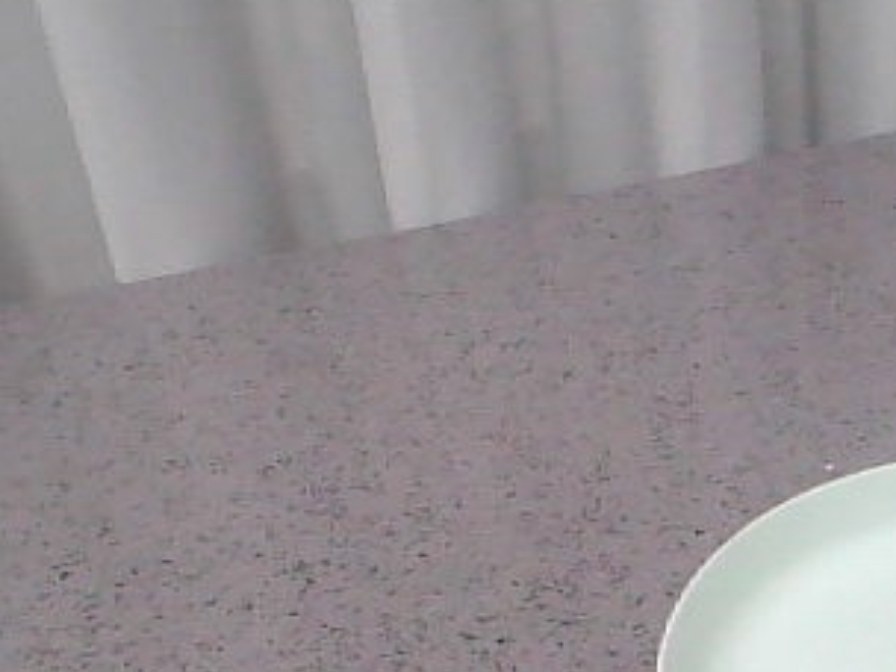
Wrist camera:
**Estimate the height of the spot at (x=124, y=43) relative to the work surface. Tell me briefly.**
Its height is 10.0 centimetres.

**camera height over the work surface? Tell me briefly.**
The camera is at 26.1 centimetres.

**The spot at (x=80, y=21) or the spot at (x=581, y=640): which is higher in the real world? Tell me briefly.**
It's the spot at (x=80, y=21).

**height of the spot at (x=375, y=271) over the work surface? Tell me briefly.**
Its height is 0.0 centimetres.

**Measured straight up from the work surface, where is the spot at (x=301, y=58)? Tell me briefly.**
Its height is 7.4 centimetres.

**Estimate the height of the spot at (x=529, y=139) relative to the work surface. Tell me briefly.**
Its height is 2.0 centimetres.

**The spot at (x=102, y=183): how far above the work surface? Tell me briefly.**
It's 4.4 centimetres up.

